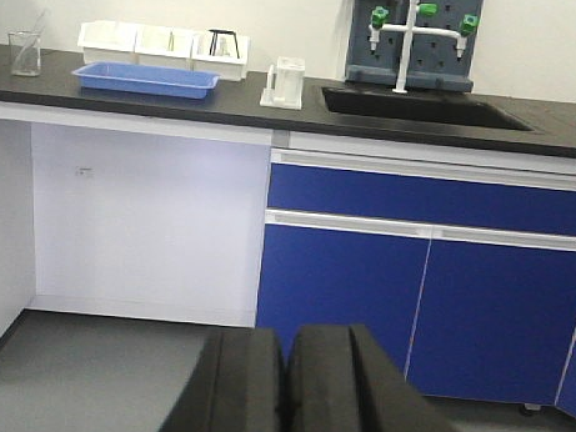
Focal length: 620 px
Seen from the camera, of point [482, 387] and point [164, 252] the further one is point [164, 252].
From the viewpoint of this photo, point [116, 191] is 1.80m away.
The camera is separated from point [556, 249] by 1.46m.
From the lens, point [214, 19] is about 1.98m away.
For point [184, 397] versus point [119, 326], the deeper object is point [119, 326].
Between point [116, 191] and point [164, 252], the distance is 0.23m.
